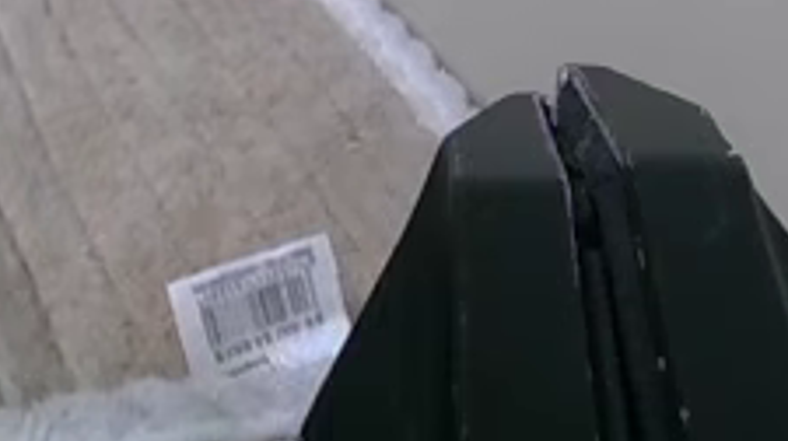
Query: How wide does the white barcode label at pixel (271, 309) measure? Use centimetres.
Result: 2.5 cm
Query: Along the viewing direction, how far away is the white barcode label at pixel (271, 309)? Use centimetres.
Result: 20.5 cm
